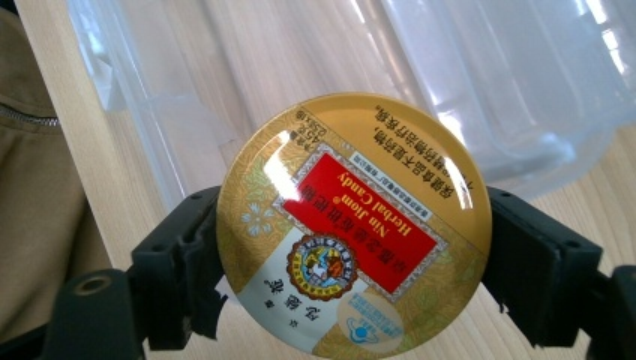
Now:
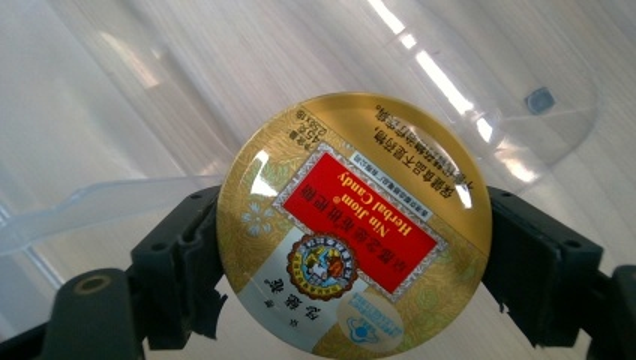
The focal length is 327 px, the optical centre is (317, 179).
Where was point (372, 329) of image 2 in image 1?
moved
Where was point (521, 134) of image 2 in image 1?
hidden
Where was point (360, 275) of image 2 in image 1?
moved
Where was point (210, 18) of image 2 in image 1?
[256, 41]
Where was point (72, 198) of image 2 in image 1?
[130, 123]
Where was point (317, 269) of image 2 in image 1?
moved
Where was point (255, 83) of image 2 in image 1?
[271, 86]
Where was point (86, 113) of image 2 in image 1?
[158, 72]
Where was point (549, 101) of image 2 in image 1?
hidden
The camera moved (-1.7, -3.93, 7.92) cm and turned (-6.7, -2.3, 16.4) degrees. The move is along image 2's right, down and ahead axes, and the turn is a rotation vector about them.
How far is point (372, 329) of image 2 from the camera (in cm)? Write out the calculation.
Same point in image 1: it moved, so can't triangulate
Depth by eye ≈ 7.5 cm
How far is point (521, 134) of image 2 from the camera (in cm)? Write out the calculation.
Same point in image 1: hidden, so can't triangulate
Depth by eye ≈ 14.9 cm
